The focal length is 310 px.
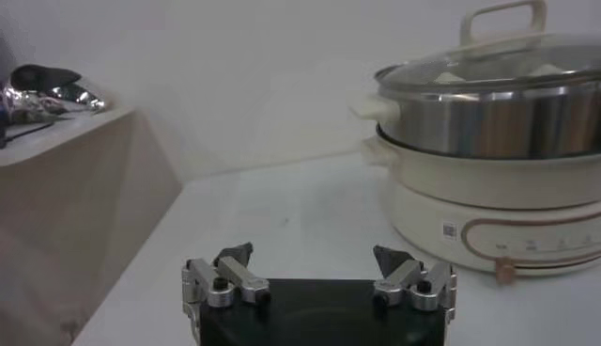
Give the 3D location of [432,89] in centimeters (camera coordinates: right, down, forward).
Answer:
(13.2, -8.6, 31.2)

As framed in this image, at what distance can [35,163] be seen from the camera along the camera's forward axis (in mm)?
776

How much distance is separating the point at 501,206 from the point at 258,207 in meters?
0.404

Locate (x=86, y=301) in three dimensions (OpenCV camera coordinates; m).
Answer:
(-0.678, 0.399, 0.964)

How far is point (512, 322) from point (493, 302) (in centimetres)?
2.6

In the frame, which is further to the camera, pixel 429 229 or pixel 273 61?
pixel 273 61

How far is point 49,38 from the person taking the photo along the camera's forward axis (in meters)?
0.666

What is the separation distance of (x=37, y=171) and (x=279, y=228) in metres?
0.705

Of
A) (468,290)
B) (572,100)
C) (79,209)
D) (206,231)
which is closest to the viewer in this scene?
(572,100)

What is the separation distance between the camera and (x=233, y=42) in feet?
2.204

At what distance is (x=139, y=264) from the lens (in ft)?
1.618

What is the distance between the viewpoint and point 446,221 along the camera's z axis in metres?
0.351

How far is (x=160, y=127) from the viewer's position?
2.451ft

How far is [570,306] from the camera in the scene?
0.313 meters

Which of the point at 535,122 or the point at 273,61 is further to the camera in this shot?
the point at 273,61

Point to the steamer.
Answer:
(488, 122)

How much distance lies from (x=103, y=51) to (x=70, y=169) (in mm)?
323

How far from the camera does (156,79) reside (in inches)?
27.64
